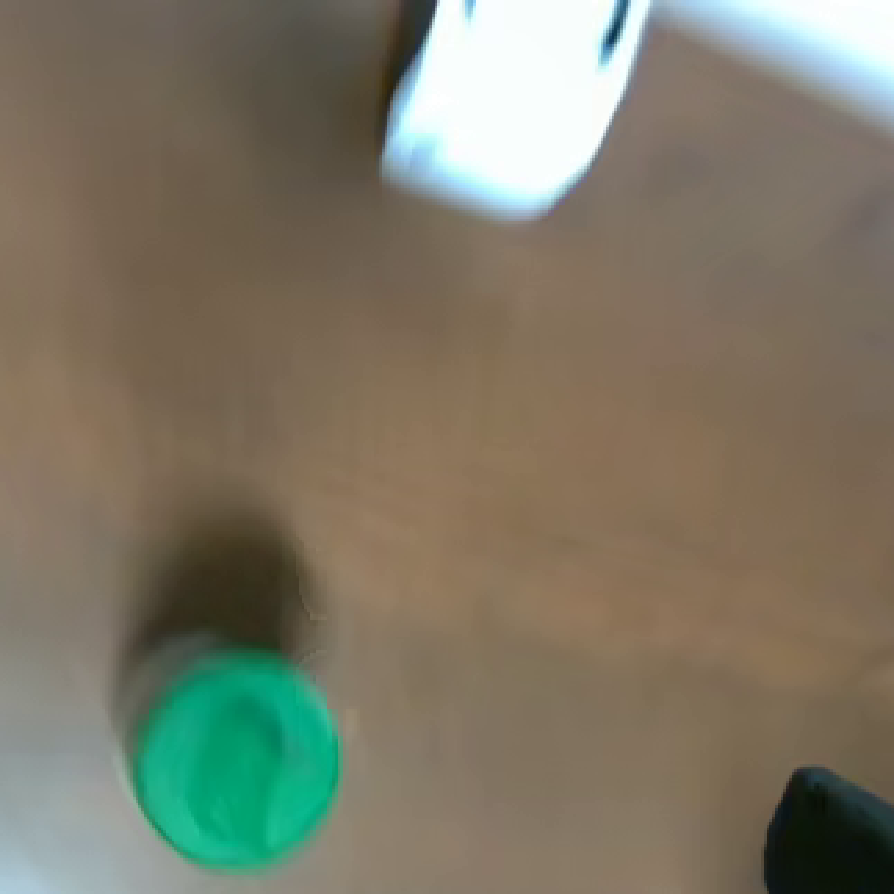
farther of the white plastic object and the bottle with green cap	the white plastic object
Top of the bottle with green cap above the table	8.0 cm
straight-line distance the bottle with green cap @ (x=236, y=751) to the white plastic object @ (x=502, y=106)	26.8 cm
